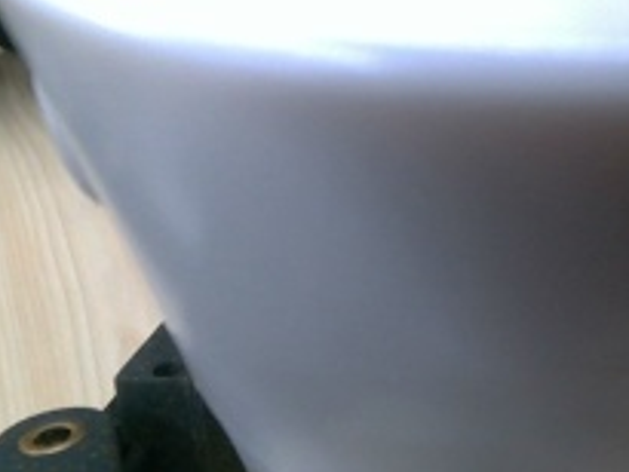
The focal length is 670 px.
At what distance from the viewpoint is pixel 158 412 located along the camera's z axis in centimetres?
7.8

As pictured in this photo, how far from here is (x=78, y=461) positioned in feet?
0.221

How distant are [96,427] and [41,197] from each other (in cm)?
24.8

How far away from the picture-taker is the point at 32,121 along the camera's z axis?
1.129 feet

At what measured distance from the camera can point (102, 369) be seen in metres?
0.229

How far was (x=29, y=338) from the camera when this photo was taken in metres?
0.247

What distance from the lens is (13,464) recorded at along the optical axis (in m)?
0.068

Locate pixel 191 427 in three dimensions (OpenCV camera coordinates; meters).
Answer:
(-0.013, 0.022, 0.077)

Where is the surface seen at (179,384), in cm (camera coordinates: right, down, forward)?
(-1.5, 1.7, 7.8)

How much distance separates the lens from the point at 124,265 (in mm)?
262

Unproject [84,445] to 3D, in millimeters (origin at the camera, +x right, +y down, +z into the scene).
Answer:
(-22, 21, 70)

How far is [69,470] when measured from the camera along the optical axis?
0.066 m

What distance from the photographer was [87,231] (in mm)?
279
